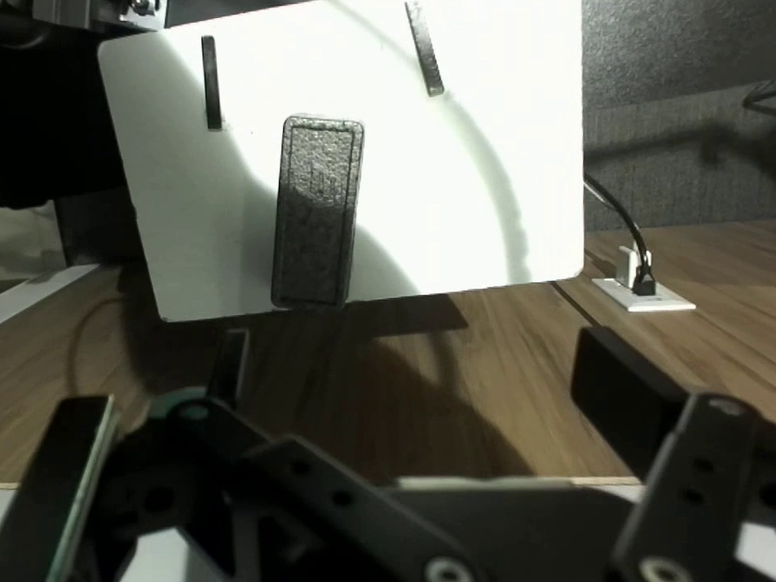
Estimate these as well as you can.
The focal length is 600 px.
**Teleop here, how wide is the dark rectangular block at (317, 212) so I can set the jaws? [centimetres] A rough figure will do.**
5 centimetres.

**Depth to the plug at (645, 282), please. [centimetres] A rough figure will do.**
87 centimetres.

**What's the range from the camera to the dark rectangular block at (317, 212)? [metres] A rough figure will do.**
0.39 metres.

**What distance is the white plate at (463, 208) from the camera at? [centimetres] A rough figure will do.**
39 centimetres.

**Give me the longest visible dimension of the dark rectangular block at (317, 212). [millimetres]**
122 millimetres.

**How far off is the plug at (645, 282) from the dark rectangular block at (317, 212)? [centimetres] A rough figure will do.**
69 centimetres.

